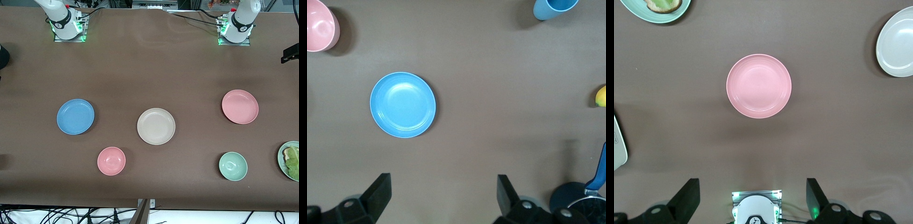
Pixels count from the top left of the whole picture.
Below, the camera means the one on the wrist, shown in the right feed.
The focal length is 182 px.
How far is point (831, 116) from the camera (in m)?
0.617
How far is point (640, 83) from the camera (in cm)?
55.2
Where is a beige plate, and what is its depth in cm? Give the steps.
Location: (896, 44)
Edge pixels: (894, 14), (894, 76)
Apparent size = 76 − 14 = 62 px
Real size ≈ 17.7 cm
Depth = focal length × real size ÷ apparent size = 182 × 17.7 ÷ 62 = 52.0 cm
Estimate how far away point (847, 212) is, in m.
0.101
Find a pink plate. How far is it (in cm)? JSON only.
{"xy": [759, 86], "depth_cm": 57.2}
